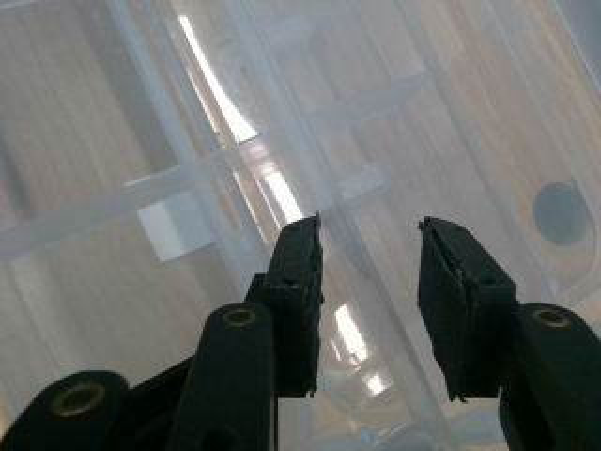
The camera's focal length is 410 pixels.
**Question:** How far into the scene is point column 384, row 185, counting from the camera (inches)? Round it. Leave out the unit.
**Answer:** 11

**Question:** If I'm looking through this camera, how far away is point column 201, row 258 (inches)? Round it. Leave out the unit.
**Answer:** 10

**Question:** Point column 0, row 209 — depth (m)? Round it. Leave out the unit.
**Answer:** 0.24

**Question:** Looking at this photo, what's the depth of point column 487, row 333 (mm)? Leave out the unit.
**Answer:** 73

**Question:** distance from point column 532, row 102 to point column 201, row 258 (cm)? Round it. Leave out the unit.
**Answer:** 27

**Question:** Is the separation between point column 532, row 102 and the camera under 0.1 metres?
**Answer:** No

